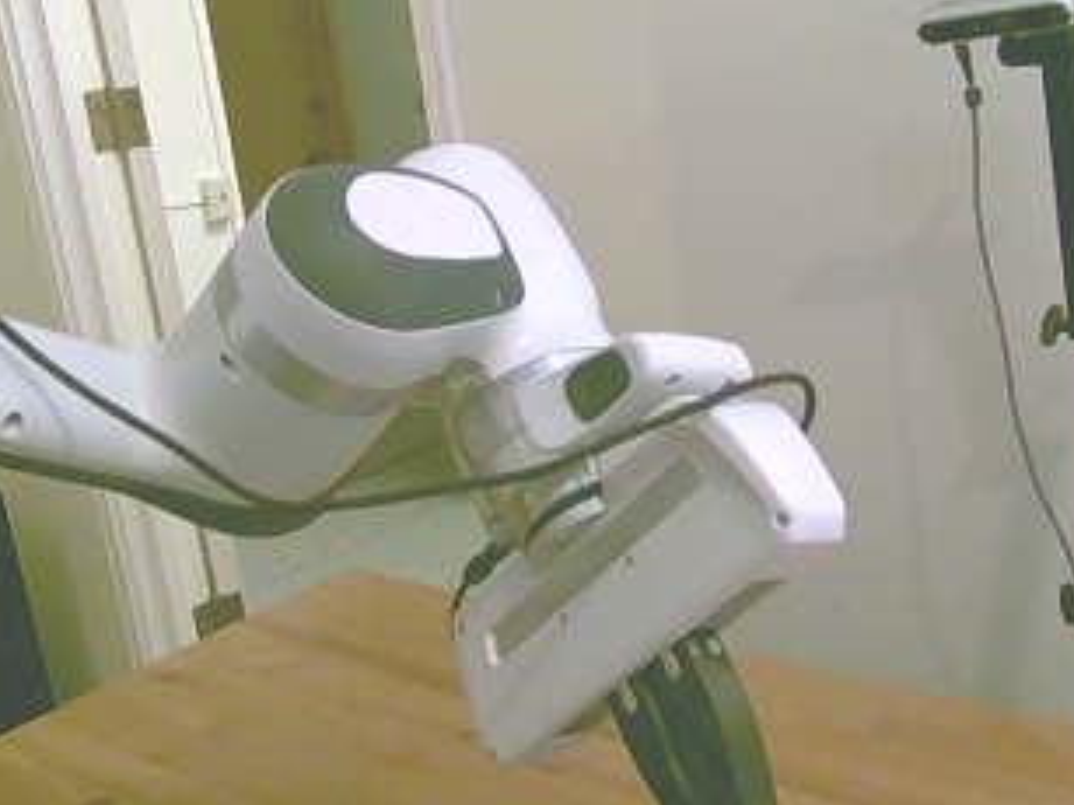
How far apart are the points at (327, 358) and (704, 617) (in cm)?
17.6
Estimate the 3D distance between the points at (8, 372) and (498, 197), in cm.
21.5
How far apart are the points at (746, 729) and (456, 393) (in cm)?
17.9
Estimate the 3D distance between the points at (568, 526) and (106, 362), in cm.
20.5
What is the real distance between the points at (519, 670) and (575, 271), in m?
0.173
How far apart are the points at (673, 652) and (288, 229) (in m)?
0.216
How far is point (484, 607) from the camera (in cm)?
59.5
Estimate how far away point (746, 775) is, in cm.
50.6
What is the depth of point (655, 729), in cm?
52.8
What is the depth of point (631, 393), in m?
0.516
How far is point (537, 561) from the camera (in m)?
0.570
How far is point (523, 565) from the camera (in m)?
0.577
